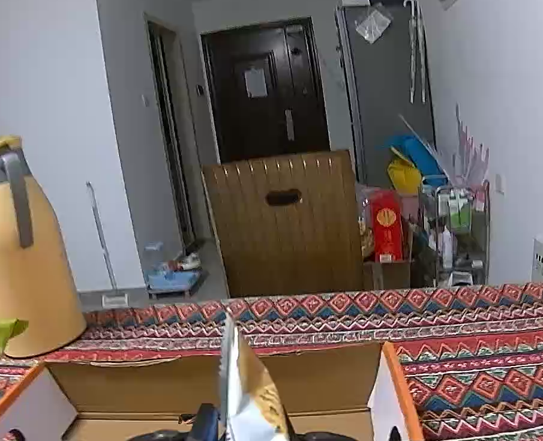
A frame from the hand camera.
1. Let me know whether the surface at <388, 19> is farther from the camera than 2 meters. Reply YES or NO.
YES.
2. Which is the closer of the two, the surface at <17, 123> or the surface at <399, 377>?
surface at <399, 377>
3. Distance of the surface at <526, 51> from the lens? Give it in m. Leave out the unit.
1.25
